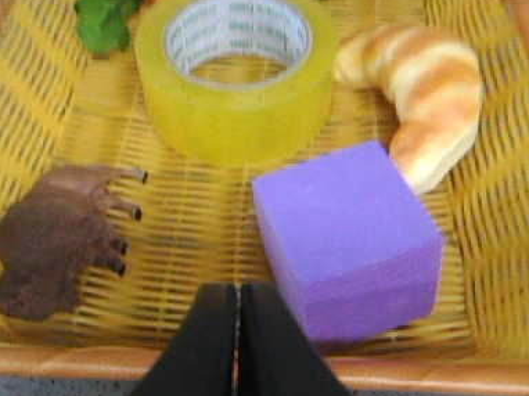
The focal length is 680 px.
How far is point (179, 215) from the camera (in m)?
0.35
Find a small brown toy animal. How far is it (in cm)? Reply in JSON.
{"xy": [56, 233], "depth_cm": 30.2}
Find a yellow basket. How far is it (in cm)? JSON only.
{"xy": [526, 323], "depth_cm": 26.9}
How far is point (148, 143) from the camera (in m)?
0.38
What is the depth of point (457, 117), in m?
0.33
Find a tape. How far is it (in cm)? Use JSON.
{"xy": [225, 125], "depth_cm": 34.1}
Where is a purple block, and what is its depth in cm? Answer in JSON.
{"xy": [351, 240], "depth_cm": 26.2}
